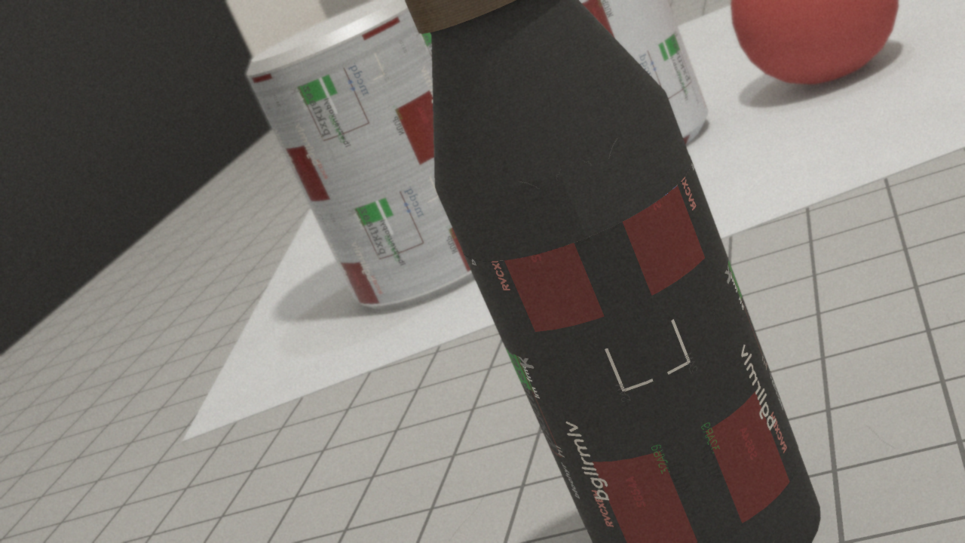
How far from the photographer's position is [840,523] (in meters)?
0.25

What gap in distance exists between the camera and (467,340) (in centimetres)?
43.0

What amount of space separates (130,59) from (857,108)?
0.86 meters

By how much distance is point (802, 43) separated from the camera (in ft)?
1.67

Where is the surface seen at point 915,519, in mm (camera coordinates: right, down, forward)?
(86, 49, 243)

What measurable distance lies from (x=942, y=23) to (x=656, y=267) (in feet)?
1.26

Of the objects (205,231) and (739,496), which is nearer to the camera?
(739,496)

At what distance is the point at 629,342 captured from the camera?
0.737 ft

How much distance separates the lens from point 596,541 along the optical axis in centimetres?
25.5

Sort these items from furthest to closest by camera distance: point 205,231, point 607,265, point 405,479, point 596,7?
point 205,231, point 596,7, point 405,479, point 607,265

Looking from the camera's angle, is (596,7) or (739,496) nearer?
(739,496)

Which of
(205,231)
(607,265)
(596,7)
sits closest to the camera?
(607,265)

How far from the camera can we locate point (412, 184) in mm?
468

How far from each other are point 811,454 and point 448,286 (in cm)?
22.5

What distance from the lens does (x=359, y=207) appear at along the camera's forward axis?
0.47 m

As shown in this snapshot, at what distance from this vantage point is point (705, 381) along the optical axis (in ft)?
0.75

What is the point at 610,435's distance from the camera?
23.3 cm

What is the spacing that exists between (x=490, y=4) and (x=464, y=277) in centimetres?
27.3

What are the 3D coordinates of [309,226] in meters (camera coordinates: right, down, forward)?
(-0.097, -0.025, 0.688)

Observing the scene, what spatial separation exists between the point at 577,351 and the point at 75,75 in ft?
3.15

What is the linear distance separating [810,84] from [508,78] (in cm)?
36.1

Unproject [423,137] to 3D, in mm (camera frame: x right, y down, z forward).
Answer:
(-23, -51, 467)
